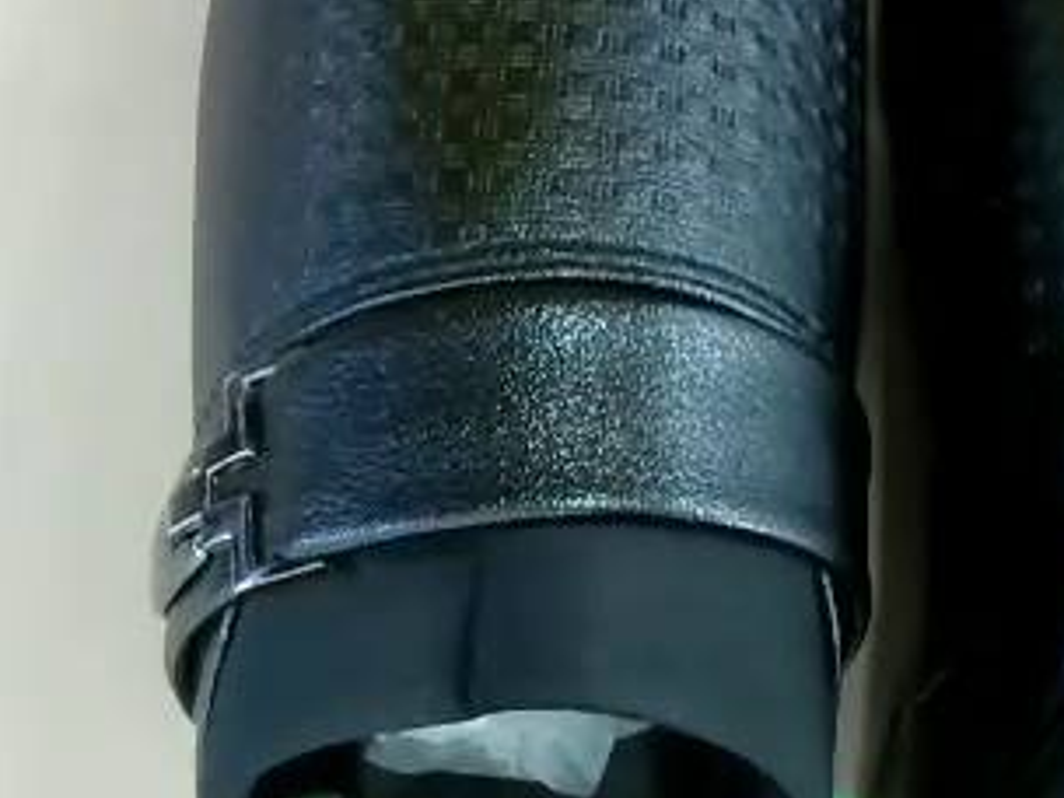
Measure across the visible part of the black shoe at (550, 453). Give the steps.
Real span ~ 6.8 cm
Opposite edges: (194, 453), (859, 453)
Span in pixels = 859 - 194 = 665 px
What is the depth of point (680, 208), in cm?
12.1
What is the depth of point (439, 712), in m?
0.108
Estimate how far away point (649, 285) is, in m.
0.119
